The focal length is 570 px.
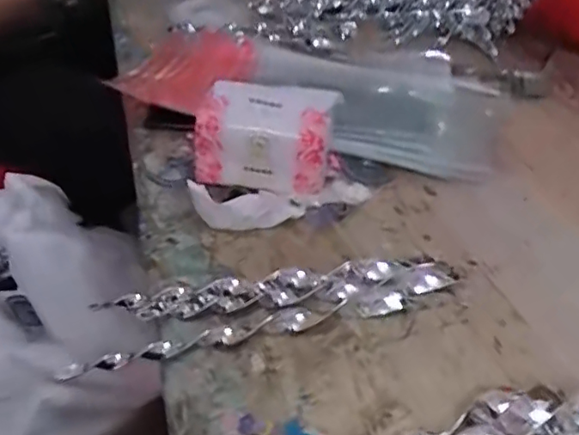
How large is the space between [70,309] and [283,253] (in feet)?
1.530

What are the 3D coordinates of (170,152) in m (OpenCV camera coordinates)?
(-0.147, -0.080, 0.697)

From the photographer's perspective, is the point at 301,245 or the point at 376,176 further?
the point at 376,176

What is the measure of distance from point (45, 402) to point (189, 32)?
0.751m

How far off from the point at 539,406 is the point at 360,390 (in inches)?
5.01

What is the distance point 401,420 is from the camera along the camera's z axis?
41.3 cm

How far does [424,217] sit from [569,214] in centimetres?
17.1

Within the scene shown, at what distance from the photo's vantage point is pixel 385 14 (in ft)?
3.870

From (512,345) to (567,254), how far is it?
14.2 cm

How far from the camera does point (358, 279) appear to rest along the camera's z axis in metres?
0.492

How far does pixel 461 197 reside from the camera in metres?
0.656

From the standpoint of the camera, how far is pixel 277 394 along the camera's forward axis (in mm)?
424

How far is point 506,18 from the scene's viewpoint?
108.0 cm

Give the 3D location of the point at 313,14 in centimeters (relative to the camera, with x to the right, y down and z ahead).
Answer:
(5.1, -42.2, 117.6)

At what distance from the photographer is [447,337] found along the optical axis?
483 millimetres

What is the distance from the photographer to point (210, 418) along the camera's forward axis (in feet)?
1.325

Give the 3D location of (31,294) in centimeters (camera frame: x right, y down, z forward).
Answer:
(-39.9, 11.9, 87.3)

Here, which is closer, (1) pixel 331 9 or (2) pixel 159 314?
(2) pixel 159 314

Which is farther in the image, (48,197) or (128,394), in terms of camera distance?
(48,197)

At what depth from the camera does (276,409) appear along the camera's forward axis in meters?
0.413

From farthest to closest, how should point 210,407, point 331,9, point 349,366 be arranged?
point 331,9
point 349,366
point 210,407

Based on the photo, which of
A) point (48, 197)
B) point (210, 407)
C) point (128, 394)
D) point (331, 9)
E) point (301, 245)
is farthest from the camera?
point (331, 9)

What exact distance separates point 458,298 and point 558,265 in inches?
4.47
